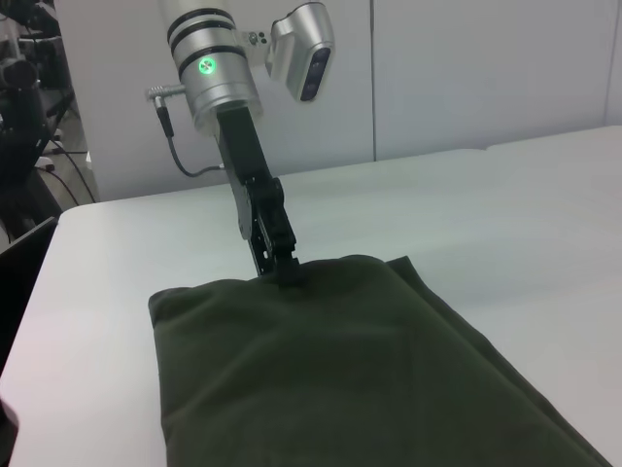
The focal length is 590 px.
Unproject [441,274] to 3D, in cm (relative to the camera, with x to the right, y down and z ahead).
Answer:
(11.4, 3.6, 53.9)

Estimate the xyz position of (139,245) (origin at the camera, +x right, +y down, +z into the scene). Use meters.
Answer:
(-0.196, 0.011, 0.654)

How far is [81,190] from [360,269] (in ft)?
5.10

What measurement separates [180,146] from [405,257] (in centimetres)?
41.4

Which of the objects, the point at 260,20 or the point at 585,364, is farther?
the point at 260,20

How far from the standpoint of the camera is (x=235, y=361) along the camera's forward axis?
0.42 meters

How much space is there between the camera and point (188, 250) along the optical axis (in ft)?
2.07

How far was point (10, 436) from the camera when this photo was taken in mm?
408

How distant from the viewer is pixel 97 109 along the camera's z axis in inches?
31.28

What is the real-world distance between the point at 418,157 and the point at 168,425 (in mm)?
608

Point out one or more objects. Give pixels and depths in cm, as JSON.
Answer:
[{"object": "shirt", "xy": [330, 379], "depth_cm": 39.7}]

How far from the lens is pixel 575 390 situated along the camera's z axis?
14.85 inches

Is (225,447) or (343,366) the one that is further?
(343,366)

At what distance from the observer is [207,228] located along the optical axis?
687 mm

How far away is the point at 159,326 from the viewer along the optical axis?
0.48 meters

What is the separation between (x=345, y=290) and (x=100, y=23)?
0.50 meters

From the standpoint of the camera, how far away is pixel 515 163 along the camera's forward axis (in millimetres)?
815
